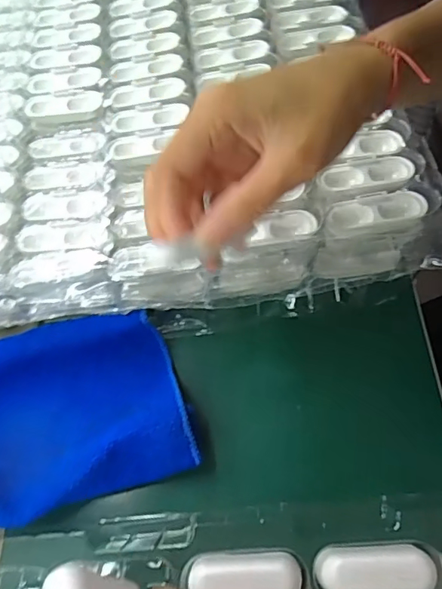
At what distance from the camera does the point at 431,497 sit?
0.325 m

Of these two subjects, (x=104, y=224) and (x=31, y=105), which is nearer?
(x=104, y=224)

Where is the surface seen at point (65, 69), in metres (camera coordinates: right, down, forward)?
(-0.142, -0.205, 0.419)

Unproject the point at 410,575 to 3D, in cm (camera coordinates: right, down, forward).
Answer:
(10.3, 15.1, 28.5)

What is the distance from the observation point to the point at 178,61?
1.352 ft

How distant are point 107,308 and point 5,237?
10.5 centimetres

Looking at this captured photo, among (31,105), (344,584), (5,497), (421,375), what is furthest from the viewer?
(31,105)

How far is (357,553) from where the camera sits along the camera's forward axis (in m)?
0.293

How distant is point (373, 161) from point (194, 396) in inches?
8.40

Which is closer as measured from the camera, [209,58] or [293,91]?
[293,91]

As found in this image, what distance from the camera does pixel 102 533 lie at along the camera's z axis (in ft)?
1.079

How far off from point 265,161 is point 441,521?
25.0 cm

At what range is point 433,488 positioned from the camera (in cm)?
32.7

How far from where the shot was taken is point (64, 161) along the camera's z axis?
1.281ft

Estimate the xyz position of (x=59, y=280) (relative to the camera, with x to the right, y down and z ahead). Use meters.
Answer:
(-0.112, -0.011, 0.335)

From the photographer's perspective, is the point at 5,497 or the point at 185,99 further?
the point at 185,99

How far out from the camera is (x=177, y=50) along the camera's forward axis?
1.362 ft

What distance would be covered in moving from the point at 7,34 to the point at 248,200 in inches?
15.91

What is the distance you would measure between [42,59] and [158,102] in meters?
0.135

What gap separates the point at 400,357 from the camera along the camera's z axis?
1.196 feet

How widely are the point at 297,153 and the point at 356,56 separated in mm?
61

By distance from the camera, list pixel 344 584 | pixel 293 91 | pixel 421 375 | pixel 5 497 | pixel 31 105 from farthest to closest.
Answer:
pixel 31 105
pixel 421 375
pixel 5 497
pixel 344 584
pixel 293 91

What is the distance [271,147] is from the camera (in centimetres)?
21.9
